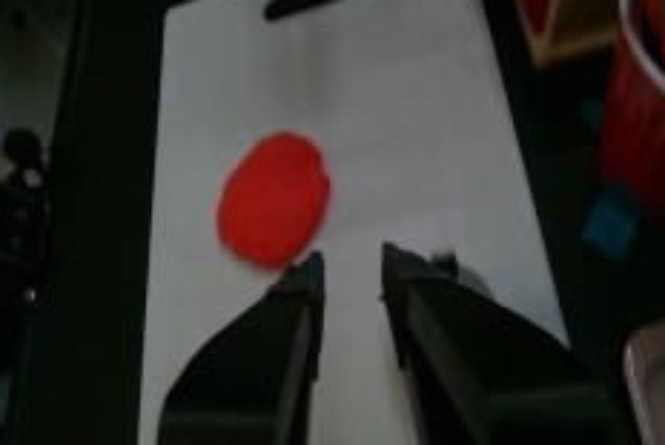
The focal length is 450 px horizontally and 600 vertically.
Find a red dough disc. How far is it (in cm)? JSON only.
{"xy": [273, 205], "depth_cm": 31.6}
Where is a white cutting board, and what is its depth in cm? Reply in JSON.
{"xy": [396, 81], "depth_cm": 33.6}
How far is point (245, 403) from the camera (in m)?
0.073
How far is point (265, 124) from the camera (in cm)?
35.2
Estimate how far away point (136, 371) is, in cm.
30.6
